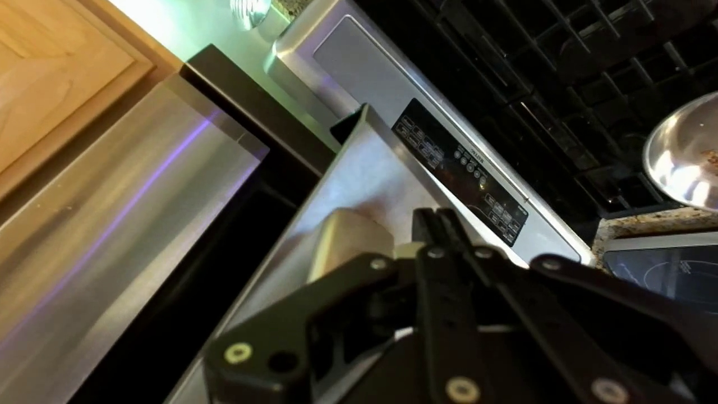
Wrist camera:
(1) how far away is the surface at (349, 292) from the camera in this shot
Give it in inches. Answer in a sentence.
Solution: The surface at (349, 292) sits 4.2 inches from the camera.
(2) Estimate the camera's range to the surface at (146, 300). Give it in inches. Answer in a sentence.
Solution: The camera is separated from the surface at (146, 300) by 8.3 inches.
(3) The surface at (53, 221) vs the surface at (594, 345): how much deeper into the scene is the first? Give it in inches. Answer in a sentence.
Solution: Taking the surface at (594, 345) as the reference, the surface at (53, 221) is farther away by 5.0 inches.
